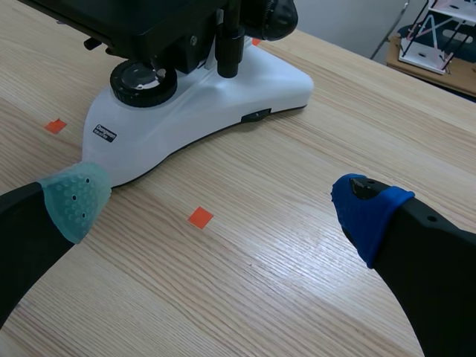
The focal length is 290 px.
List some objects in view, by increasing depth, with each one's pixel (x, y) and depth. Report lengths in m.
orange tape piece: [201, 217], 0.302 m
white microscope: [192, 71], 0.319 m
orange tape piece: [55, 126], 0.345 m
white metal rack: [436, 59], 1.044 m

